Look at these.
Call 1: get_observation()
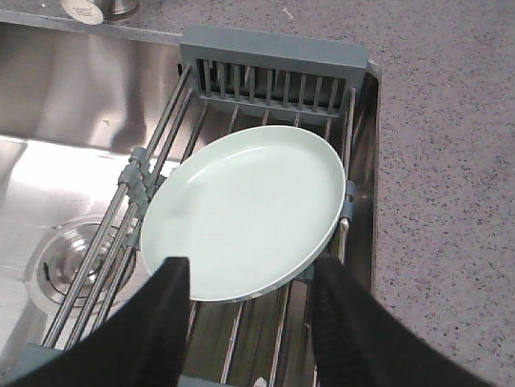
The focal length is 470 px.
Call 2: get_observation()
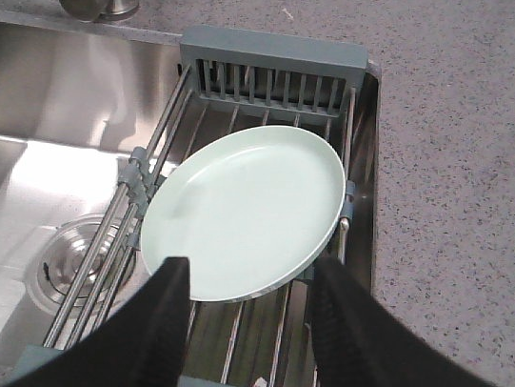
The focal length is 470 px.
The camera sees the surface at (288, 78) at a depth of 46 cm.
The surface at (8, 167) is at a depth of 61 cm.
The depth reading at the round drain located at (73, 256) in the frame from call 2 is 53 cm.
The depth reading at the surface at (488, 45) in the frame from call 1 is 45 cm.
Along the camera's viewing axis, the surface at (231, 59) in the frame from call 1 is 45 cm out.
